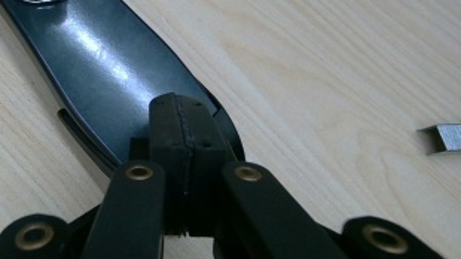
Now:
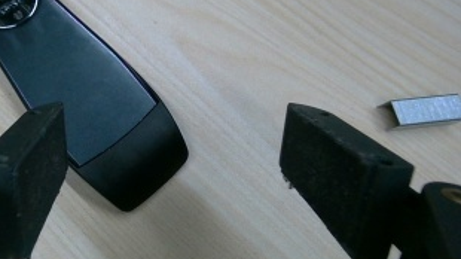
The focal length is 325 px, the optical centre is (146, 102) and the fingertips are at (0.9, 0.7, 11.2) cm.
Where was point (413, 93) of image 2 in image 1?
[447, 119]
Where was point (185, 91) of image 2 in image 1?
[234, 98]
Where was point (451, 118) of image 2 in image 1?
out of view
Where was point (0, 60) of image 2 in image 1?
[31, 40]
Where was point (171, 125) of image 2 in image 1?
[233, 134]
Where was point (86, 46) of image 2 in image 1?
[137, 37]
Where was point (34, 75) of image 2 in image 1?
[74, 62]
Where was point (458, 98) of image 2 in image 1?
out of view
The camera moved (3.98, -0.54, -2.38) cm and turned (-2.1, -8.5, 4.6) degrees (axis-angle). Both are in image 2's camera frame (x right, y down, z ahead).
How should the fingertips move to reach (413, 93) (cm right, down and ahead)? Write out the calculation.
In image 1: (447, 119)
Lens distortion: small
With the camera's turn undone = (447, 119) rotated by (2.1, 8.5, -4.6) degrees = (552, 78)
Parallax in x = 552 - 413 = 139 px
Pixels from centre = 552 - 146 = 406 px
Depth = (focal length * move right - pixels from centre * move ahead) / parallax = (325 * 3.98 - 406 * (-2.38)) / 139 = (1293.5 - (-966.28)) / 139 = 2259.78 / 139 = 16.3 cm
Right of the camera ≈ 13.6 cm
Down from the camera ≈ -0.5 cm
Offset = (right, down, depth) - fingertips = (13.6, -0.5, 16.3) - (0.9, 0.7, 11.2) = (12.7, -1.2, 5.1) cm
Is that point where the fingertips would close? no
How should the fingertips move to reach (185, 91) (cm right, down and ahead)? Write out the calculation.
In image 1: (234, 98)
Lens distortion: small
With the camera's turn undone = (234, 98) rotated by (2.1, 8.5, -4.6) degrees = (287, 76)
Parallax in x = 287 - 185 = 102 px
Pixels from centre = 287 - 146 = 141 px
Depth = (focal length * move right - pixels from centre * move ahead) / parallax = (325 * 3.98 - 141 * (-2.38)) / 102 = (1293.5 - (-335.58)) / 102 = 1629.08 / 102 = 16.0 cm
Right of the camera = (x - centre x) * depth / focal length = (185 - 146) * 16.0 / 325 = 1.9 cm
Down from the camera = (y - centre y) * depth / focal length = (91 - 102) * 16.0 / 325 = -0.5 cm
Offset = (right, down, depth) - fingertips = (1.9, -0.5, 16.0) - (0.9, 0.7, 11.2) = (1.0, -1.2, 4.8) cm
Is that point where the fingertips would close? no
